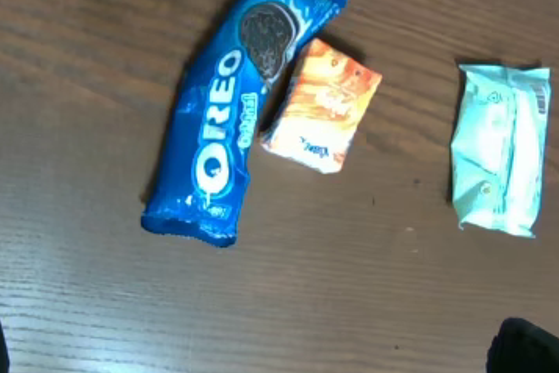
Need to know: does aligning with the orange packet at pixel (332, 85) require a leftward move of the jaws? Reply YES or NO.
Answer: NO
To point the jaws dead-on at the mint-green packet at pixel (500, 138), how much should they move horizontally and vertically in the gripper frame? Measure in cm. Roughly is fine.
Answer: 18 cm right, then 7 cm down
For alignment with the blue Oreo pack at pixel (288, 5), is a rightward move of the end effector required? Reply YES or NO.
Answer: YES
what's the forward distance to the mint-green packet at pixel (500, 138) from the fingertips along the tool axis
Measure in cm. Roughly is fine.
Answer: 26 cm
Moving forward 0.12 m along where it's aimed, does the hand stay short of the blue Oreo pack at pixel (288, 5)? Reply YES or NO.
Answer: YES
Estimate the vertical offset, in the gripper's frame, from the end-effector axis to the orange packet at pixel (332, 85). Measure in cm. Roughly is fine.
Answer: 2 cm down
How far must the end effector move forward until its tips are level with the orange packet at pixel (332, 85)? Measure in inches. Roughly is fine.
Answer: 9 in
